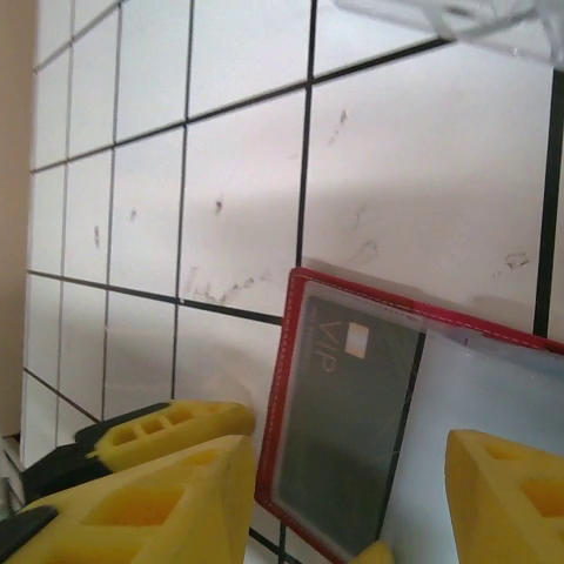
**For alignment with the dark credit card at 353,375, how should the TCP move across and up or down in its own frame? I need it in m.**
0.003m to the right, then 0.027m down

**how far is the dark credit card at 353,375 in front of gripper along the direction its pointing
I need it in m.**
Roughly 0.063m

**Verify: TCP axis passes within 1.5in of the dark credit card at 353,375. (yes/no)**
Yes

